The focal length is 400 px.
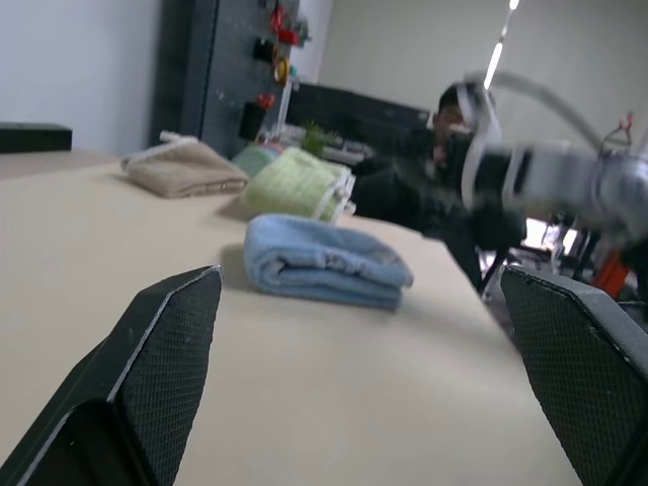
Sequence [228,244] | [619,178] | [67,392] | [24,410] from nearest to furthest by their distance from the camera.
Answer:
[67,392] < [24,410] < [619,178] < [228,244]

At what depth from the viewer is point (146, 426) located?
0.06m

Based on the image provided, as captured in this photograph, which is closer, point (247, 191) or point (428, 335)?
point (428, 335)

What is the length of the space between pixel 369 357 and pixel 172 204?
38.3 centimetres

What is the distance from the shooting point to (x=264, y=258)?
1.110 feet

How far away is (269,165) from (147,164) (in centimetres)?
18.7

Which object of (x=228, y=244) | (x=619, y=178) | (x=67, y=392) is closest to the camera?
(x=67, y=392)

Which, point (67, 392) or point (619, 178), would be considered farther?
point (619, 178)

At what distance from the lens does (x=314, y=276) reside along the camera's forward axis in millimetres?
351

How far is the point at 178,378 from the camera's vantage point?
7.4 cm

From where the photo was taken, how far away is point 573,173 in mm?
344

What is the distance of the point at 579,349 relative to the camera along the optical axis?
0.07 metres

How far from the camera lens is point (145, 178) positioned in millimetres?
574

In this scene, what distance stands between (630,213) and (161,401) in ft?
1.33

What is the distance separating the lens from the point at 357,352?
0.28m

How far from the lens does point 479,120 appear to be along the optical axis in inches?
14.52

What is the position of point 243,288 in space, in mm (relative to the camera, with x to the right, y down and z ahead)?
(-69, 37, 345)

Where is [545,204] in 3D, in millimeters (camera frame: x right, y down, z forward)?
(200, -37, 356)

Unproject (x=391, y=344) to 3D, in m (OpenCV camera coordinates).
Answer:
(0.053, 0.078, 0.310)

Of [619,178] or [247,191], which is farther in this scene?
[247,191]

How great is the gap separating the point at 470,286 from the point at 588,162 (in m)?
0.21

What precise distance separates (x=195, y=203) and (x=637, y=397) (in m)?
0.58

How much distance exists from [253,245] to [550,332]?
29.3cm
